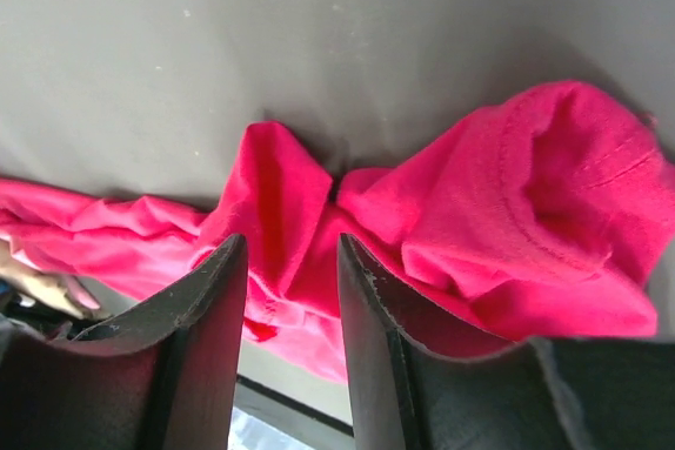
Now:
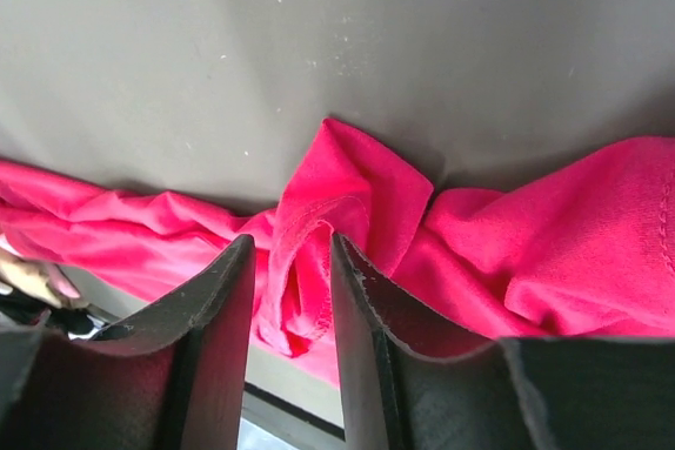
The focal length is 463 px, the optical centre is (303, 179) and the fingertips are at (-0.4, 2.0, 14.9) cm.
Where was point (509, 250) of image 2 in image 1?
[401, 220]
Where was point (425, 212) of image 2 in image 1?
[330, 194]
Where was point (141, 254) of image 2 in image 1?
[134, 257]
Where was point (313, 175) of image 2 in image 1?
[240, 174]
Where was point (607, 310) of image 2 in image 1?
[493, 270]
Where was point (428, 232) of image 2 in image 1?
[340, 210]
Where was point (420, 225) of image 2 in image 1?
[328, 206]
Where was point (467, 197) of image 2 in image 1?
[364, 176]
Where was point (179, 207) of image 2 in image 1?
[155, 209]
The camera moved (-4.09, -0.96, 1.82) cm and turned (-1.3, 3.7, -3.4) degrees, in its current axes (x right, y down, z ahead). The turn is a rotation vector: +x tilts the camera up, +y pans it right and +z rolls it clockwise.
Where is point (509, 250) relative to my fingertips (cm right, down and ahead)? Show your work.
Match in image 1: (401, 220)
Lens distortion: small
Corrected for the turn = (401, 220) rotated by (1.3, -3.7, 3.4) degrees = (368, 214)
Disparity in x = 368 − 509 = -141 px
Pixels from centre = 368 − 303 = 65 px
Depth = (focal length × move right − pixels from centre × move ahead) ÷ disparity = (463 × (-4.09) − 65 × 1.82) ÷ (-141) = (-1893.67 − 118.3) ÷ (-141) = -2011.97 ÷ (-141) = 14.3 cm
Right of the camera = (x − centre x) × depth ÷ focal length = (509 − 303) × 14.3 ÷ 463 = 6.4 cm
Down from the camera = (y − centre y) × depth ÷ focal length = (250 − 179) × 14.3 ÷ 463 = 2.2 cm
From the fingertips = (right, down, depth) − fingertips = (6.4, 2.2, 14.3) − (-0.4, 2.0, 14.9) = (6.8, 0.2, -0.6) cm
Between the fingers? no
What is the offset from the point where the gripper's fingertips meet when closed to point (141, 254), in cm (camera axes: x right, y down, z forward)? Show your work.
Match in image 1: (134, 257)
Lens distortion: small
Corrected for the turn = (134, 257) rotated by (1.3, -3.7, 3.4) degrees = (96, 237)
Disparity in x = 96 − 141 = -45 px
Pixels from centre = 96 − 303 = -207 px
Depth = (focal length × move right − pixels from centre × move ahead) ÷ disparity = (463 × (-4.09) − (-207) × 1.82) ÷ (-45) = (-1893.67 − (-376.74)) ÷ (-45) = -1516.93 ÷ (-45) = 33.7 cm
Right of the camera = (x − centre x) × depth ÷ focal length = (141 − 303) × 33.7 ÷ 463 = -11.8 cm
Down from the camera = (y − centre y) × depth ÷ focal length = (254 − 179) × 33.7 ÷ 463 = 5.5 cm
From the fingertips = (right, down, depth) − fingertips = (-11.8, 5.5, 33.7) − (-0.4, 2.0, 14.9) = (-11.4, 3.5, 18.8) cm
Between the fingers? no
